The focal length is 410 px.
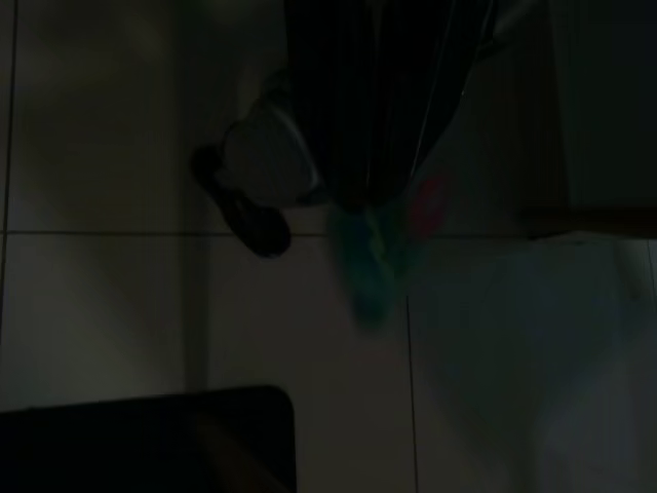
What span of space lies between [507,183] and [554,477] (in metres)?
0.598

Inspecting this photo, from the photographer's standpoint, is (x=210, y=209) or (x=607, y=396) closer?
(x=210, y=209)

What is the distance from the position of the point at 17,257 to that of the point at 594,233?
2.916 feet

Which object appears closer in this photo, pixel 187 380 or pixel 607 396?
pixel 187 380

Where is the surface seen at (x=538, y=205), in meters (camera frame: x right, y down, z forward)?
(0.422, -0.097, 0.811)

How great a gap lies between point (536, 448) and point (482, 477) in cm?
12.9

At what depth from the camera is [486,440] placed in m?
0.781

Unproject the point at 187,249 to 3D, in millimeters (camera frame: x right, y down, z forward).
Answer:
(-207, -8, 601)

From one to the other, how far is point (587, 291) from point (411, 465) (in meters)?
0.515

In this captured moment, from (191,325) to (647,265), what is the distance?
3.177 feet

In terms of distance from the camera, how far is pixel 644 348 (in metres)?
0.883

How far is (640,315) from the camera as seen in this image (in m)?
0.887

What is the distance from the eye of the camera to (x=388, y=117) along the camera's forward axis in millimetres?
73

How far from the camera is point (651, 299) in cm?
89.7

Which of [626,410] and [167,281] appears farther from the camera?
[626,410]

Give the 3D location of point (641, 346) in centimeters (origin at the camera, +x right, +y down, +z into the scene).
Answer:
(68.5, 20.1, 88.1)

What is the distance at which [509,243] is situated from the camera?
2.632 ft

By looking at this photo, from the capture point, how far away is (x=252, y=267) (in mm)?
625

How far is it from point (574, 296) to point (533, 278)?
111 millimetres

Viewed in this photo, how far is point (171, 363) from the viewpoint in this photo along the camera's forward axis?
58.9 cm

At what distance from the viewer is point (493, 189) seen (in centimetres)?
79.7
